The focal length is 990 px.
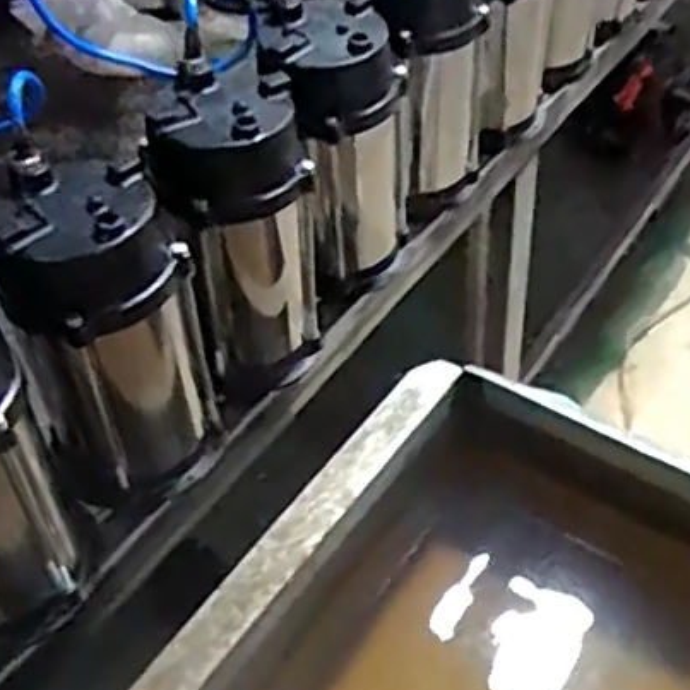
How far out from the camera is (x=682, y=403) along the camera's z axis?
1.840 meters

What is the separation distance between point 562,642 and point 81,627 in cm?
40.3

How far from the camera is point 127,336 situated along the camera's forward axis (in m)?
0.805

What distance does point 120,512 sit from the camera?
809mm

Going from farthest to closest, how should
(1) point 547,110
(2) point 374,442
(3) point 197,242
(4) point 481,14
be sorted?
1. (1) point 547,110
2. (4) point 481,14
3. (2) point 374,442
4. (3) point 197,242

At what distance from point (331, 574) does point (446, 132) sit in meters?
0.466

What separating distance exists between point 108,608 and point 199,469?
5.17 inches

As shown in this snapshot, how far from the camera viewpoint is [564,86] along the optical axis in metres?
1.203

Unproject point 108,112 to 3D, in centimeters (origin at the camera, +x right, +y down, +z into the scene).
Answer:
(-28.4, -28.1, 122.9)

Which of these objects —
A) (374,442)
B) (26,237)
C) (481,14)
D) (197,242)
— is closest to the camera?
(26,237)

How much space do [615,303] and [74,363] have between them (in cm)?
144.8

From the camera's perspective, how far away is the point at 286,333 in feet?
2.922

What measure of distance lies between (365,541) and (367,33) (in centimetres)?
43.9

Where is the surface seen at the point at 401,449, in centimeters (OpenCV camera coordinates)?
(4.9, 9.0, 84.6)

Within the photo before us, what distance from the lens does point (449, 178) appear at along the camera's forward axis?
1.059 meters

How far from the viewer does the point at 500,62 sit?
1.036 m

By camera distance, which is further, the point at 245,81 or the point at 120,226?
the point at 245,81

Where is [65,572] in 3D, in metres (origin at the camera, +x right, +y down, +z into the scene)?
(-0.198, 0.163, 0.719)

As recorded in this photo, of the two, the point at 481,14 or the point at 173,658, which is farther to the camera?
the point at 481,14

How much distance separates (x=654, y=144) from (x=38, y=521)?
86.90 inches

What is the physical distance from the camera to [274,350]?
893 millimetres

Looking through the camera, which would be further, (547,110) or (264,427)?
(547,110)

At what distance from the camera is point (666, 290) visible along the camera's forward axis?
6.479 feet
